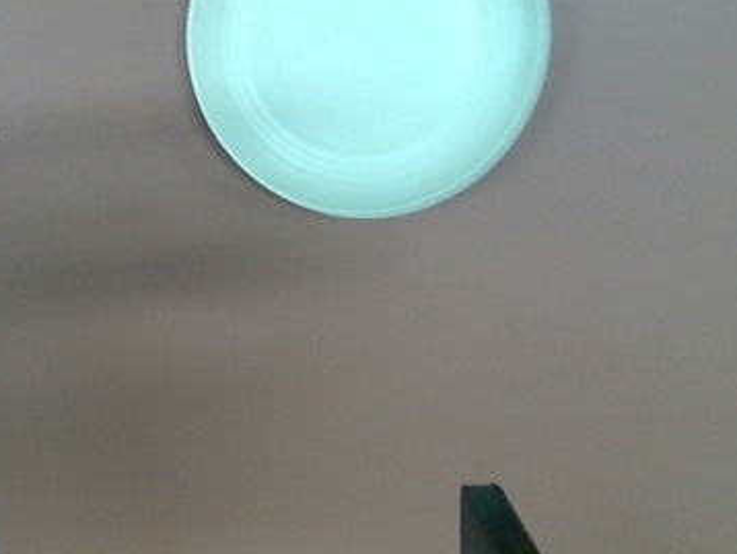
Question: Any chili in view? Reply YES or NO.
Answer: NO

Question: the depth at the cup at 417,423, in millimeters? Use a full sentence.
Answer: I don't see the cup anywhere in the frame.

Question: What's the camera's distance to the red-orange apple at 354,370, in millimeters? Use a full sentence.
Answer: This photo doesn't show any red-orange apple.

